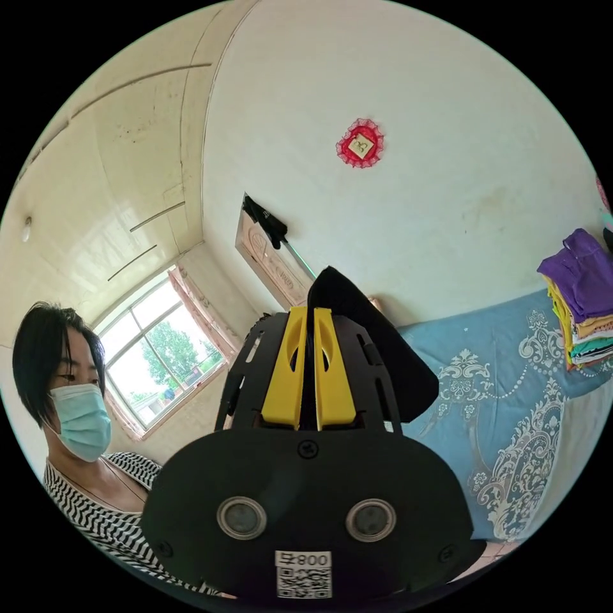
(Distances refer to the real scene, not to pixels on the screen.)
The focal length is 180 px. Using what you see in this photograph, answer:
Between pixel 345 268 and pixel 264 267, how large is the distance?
1106mm

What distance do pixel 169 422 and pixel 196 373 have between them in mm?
989

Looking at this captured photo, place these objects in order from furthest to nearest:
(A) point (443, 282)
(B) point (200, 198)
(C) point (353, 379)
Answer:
(B) point (200, 198)
(A) point (443, 282)
(C) point (353, 379)

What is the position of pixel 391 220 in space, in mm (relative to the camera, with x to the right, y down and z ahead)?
(350, -392, 666)

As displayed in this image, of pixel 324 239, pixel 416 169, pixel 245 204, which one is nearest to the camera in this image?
pixel 416 169

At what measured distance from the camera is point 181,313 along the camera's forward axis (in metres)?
2.569

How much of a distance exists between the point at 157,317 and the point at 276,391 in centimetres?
346.0

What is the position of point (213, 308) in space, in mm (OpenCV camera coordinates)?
(-1451, -70, 2507)

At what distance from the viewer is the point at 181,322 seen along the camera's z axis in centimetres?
254.5

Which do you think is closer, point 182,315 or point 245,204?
point 245,204

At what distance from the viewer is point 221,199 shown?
145.4 cm

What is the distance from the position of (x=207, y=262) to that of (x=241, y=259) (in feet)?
3.437

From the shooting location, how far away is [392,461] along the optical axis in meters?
0.040

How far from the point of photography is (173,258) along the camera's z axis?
2.341 meters

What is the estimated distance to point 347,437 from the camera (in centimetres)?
4.8

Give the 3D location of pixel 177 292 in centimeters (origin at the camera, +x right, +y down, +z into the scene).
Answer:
(-193.5, -30.0, 221.5)

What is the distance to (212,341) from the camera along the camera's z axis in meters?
2.316

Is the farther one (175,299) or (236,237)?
(175,299)

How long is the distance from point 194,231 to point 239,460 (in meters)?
2.975

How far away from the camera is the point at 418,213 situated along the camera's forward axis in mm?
569

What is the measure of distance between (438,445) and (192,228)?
121.98 inches

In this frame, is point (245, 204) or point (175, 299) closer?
point (245, 204)

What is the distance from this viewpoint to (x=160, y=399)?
216.2cm
